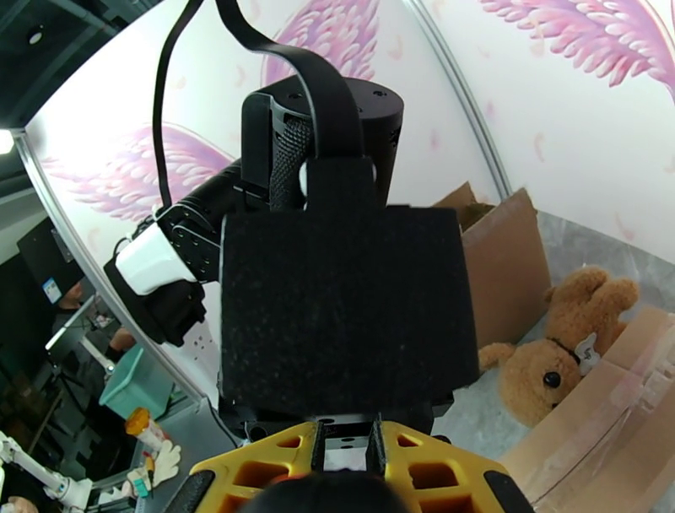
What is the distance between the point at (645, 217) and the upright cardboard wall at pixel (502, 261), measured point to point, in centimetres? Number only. 32.1
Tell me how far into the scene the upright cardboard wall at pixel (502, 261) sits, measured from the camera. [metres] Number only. 0.468
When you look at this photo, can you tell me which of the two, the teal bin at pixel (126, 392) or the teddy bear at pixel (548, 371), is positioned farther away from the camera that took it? teal bin
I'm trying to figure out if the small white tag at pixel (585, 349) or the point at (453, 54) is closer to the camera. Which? small white tag at pixel (585, 349)
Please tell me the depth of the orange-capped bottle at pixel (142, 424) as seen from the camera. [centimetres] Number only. 68.5
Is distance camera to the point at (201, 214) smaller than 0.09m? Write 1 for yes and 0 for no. 0
